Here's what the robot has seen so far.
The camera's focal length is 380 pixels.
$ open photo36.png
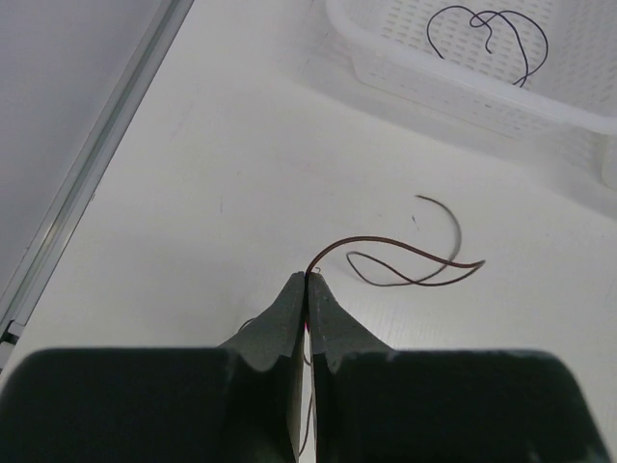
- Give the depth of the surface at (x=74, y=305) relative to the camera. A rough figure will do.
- Its depth is about 34 cm.
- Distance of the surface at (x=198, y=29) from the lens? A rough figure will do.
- About 40 cm from the camera.
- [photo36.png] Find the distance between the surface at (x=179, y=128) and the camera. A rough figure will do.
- Looks like 38 cm.
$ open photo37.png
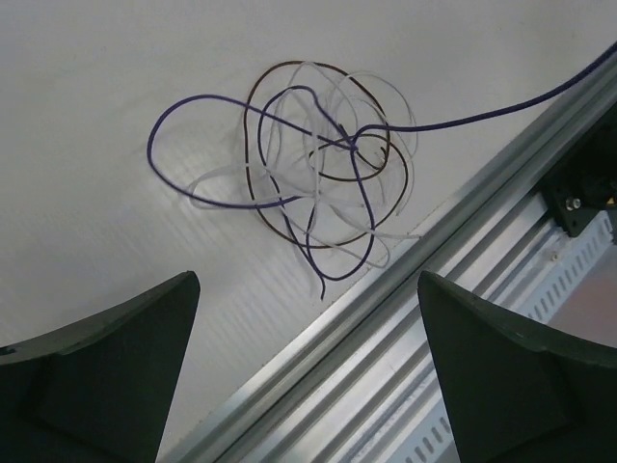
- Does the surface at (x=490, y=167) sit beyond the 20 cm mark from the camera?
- yes
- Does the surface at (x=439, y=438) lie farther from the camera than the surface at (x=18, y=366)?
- yes
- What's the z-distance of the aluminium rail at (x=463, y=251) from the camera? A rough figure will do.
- Somewhere near 32 cm.
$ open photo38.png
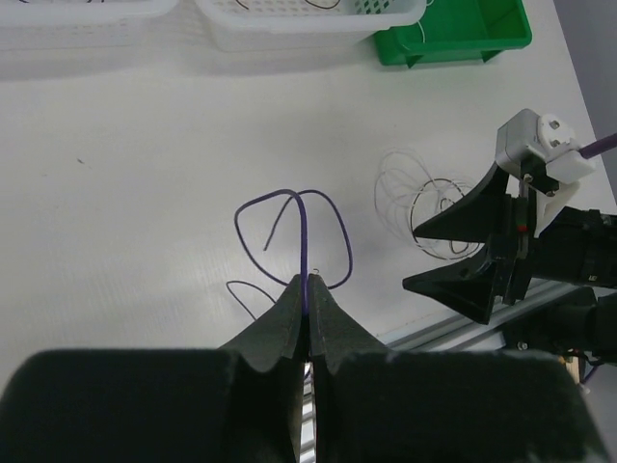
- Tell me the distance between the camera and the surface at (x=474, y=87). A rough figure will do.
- Its depth is about 57 cm.
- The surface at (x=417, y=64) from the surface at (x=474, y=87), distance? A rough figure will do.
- Around 11 cm, point to point.
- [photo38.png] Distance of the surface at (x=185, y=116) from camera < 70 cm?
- yes
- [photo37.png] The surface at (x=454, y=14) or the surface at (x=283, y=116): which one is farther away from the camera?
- Probably the surface at (x=454, y=14).
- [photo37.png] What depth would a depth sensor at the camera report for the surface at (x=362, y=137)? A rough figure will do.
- About 28 cm from the camera.
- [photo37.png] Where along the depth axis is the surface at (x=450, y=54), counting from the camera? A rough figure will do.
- The camera is 30 cm from the surface at (x=450, y=54).
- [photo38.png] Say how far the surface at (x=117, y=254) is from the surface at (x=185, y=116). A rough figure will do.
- Somewhere around 17 cm.
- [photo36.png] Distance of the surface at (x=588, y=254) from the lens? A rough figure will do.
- Maybe 36 cm.
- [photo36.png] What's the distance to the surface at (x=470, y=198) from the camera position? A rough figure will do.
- 37 cm from the camera.
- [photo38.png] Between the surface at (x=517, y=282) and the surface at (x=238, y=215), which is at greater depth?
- The surface at (x=238, y=215), by depth.
